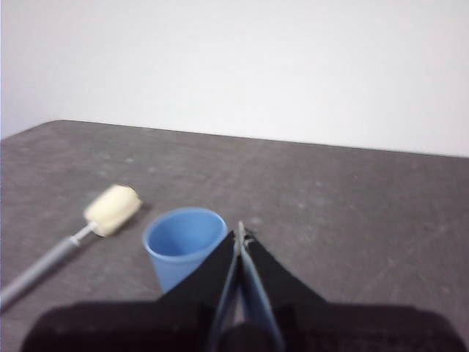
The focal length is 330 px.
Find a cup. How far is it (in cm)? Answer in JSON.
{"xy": [182, 246], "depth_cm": 36.1}
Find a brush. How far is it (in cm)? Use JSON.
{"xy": [88, 229], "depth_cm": 48.2}
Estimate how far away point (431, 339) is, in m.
0.054
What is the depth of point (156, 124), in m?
0.885
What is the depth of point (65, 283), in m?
0.421
